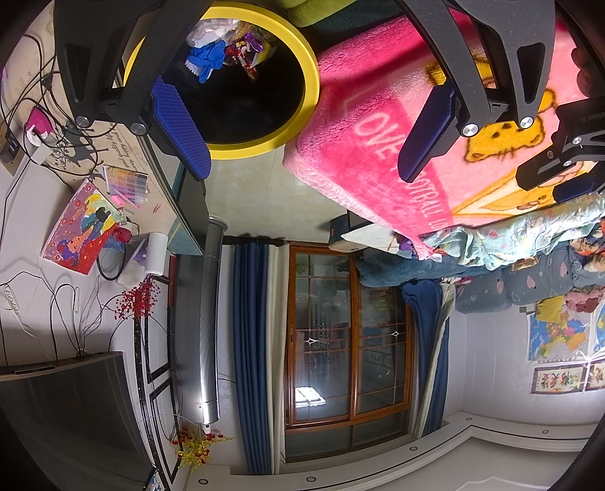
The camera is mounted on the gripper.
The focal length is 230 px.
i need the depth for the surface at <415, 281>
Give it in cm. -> 227.4cm
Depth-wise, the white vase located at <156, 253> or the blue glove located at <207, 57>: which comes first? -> The blue glove
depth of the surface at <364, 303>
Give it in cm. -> 269.6cm
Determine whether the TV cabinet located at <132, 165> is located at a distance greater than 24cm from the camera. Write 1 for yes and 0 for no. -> 1
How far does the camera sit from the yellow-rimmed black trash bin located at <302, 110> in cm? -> 28.2cm
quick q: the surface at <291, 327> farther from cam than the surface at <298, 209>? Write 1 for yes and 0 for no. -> 1
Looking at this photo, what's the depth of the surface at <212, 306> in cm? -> 175.3cm
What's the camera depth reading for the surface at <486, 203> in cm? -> 40.0cm
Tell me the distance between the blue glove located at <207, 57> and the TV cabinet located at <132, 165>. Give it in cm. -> 35.0cm
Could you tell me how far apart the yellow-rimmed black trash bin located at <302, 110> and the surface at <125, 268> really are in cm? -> 114.2cm
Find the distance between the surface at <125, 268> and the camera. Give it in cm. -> 91.3cm
